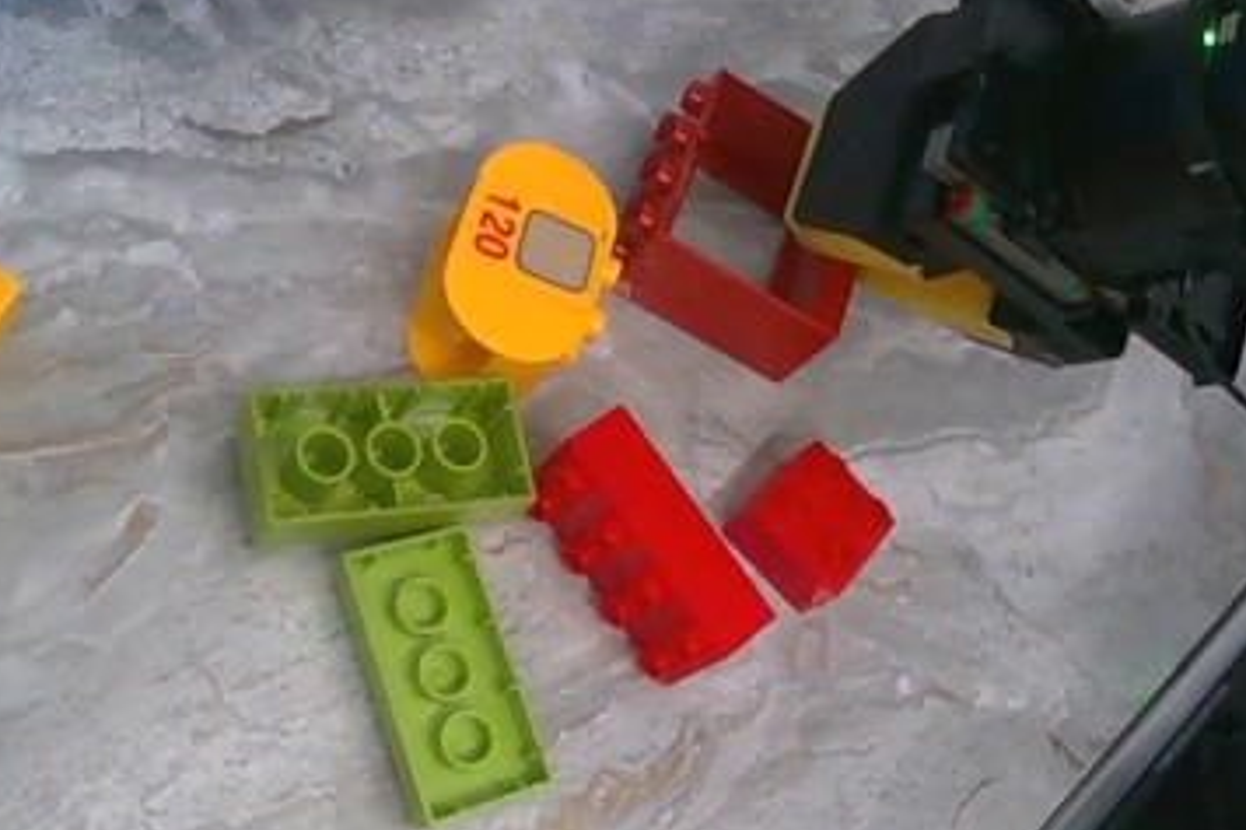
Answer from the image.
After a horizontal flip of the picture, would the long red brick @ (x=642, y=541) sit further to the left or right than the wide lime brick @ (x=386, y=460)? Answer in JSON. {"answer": "left"}
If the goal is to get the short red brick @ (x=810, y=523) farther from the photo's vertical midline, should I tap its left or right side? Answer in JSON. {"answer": "left"}
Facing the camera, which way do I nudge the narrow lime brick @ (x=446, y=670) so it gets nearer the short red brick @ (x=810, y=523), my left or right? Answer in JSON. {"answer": "left"}
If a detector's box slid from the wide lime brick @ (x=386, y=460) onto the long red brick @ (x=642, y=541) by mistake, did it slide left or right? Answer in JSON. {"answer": "right"}
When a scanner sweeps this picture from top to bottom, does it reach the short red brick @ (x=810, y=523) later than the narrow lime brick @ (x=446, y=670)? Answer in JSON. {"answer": "no"}
